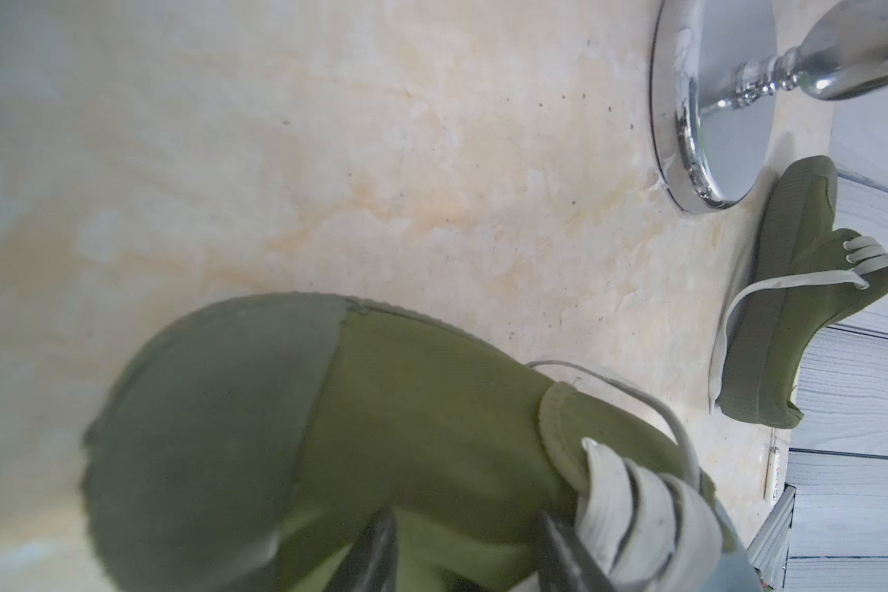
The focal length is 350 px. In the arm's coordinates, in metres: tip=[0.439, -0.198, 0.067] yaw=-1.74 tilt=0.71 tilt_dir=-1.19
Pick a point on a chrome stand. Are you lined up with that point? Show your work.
Chrome stand: at (711, 107)
Going straight down, the gripper lands at: (380, 448)
Error right in the picture: about 0.208 m
Error up in the picture: about 0.157 m
Picture right, in the arm's axes = (cos(yaw), sin(yaw)) = (cos(-1.74), sin(-1.74)) = (-0.168, -0.986)
Picture up, in the arm's axes = (-sin(yaw), cos(yaw)) = (0.986, -0.168)
Move = error right * picture right + error up * picture up = 0.208 * (-0.168, -0.986) + 0.157 * (0.986, -0.168) = (0.120, -0.231) m
New position = tip + move = (0.439, -0.198) + (0.120, -0.231) = (0.559, -0.429) m
Length of the move = sqrt(0.120^2 + (-0.231)^2) = 0.260 m
Lined up (within 0.02 m)? 0.260 >= 0.02, so no
